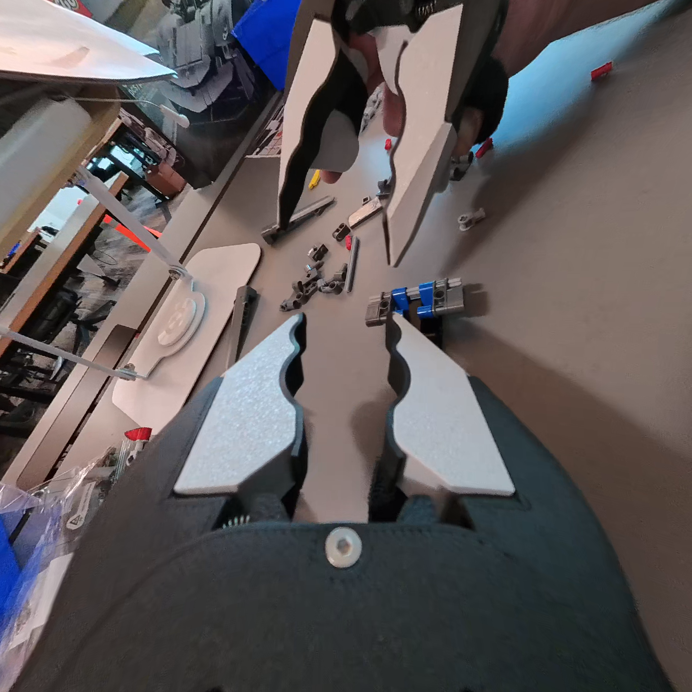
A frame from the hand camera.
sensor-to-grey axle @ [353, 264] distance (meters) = 0.23
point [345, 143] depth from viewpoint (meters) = 0.19
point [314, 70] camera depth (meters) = 0.15
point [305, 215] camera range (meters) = 0.30
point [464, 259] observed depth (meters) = 0.18
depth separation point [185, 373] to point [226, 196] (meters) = 0.17
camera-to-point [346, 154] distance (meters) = 0.20
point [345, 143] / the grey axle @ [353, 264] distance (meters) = 0.08
